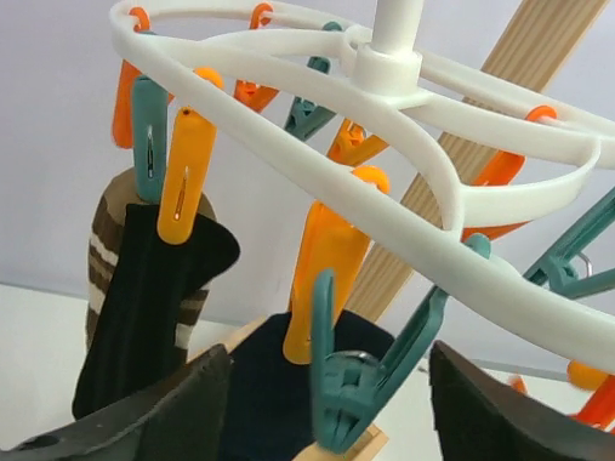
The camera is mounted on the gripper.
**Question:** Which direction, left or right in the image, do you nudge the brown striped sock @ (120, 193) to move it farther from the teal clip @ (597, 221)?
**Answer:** left

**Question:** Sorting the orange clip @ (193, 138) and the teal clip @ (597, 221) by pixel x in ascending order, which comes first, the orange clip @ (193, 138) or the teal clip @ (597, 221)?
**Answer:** the orange clip

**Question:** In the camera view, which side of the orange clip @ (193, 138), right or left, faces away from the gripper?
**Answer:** left

